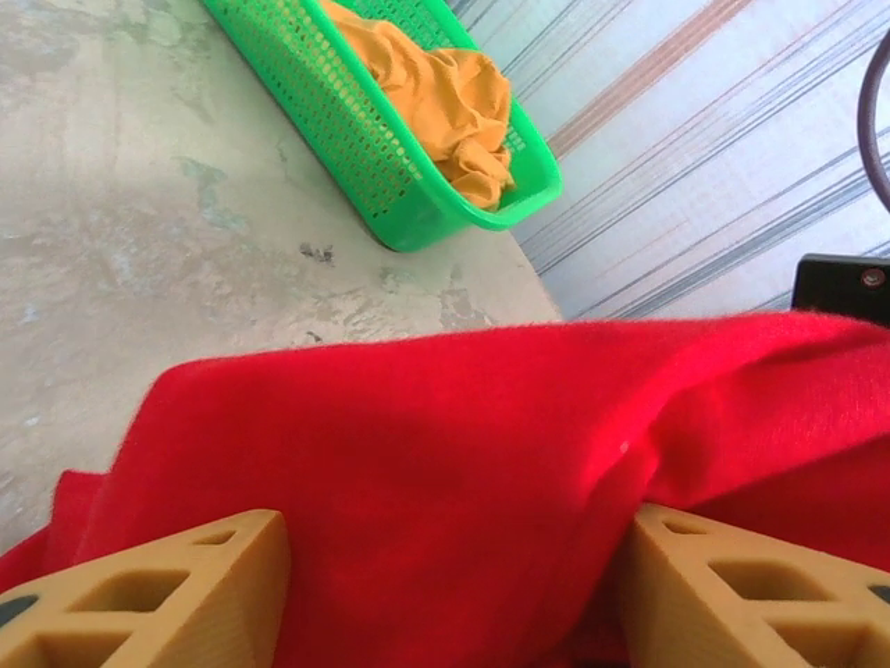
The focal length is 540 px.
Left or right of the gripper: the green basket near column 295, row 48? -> Easy: left.
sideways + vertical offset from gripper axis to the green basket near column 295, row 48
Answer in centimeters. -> Shift 11.3cm to the left and 8.5cm up.
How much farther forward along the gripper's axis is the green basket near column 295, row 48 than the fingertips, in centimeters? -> About 38.9cm.
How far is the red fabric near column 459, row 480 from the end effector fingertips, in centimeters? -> My estimate: 1.5cm.
